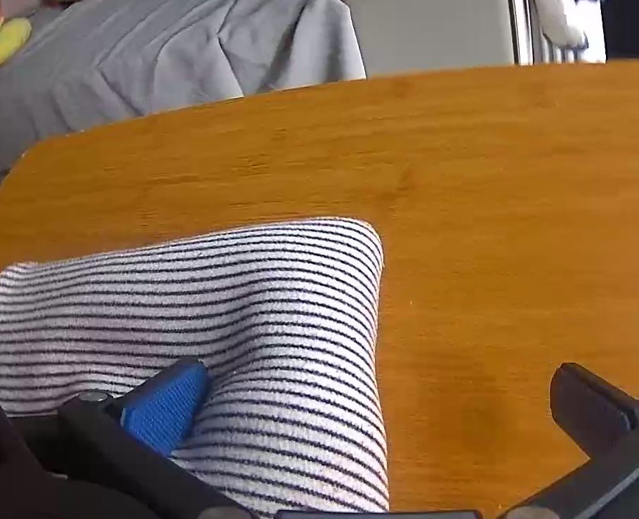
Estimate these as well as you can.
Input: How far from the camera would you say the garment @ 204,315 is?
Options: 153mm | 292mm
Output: 153mm
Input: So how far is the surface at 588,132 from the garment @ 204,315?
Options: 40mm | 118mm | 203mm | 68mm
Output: 203mm
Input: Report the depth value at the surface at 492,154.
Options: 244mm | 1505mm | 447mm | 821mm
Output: 244mm
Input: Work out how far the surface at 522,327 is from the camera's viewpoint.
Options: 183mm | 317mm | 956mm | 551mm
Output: 183mm
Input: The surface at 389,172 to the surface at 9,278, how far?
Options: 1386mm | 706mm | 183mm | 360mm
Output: 183mm
